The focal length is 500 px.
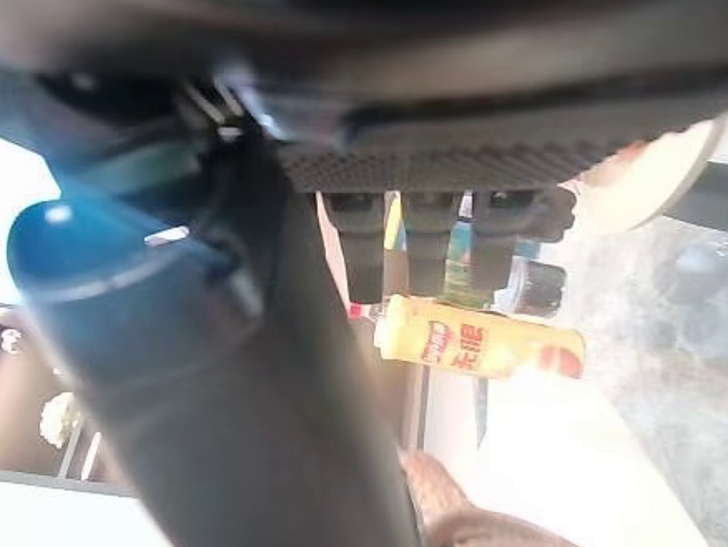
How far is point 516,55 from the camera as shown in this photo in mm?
48

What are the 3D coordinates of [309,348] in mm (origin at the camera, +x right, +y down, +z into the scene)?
(-7, 10, 65)

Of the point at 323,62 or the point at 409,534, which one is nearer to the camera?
the point at 323,62

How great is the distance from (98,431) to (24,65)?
0.129 ft

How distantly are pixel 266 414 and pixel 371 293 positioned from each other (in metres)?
0.096

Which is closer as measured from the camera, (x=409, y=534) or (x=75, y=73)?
(x=75, y=73)

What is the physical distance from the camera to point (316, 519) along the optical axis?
0.227 feet

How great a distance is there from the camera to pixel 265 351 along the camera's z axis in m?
0.060

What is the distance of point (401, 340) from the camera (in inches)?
18.45

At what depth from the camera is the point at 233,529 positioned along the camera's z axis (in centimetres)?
6.6

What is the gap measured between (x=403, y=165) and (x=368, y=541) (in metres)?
0.056

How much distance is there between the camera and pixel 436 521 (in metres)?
0.129

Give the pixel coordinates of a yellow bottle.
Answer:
(474, 344)

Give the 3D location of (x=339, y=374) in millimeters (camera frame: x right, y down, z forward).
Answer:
(-3, 14, 70)

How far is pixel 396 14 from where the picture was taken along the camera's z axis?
1.81 inches

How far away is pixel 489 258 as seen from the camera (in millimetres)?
137

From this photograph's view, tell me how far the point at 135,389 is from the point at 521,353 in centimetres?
46.2
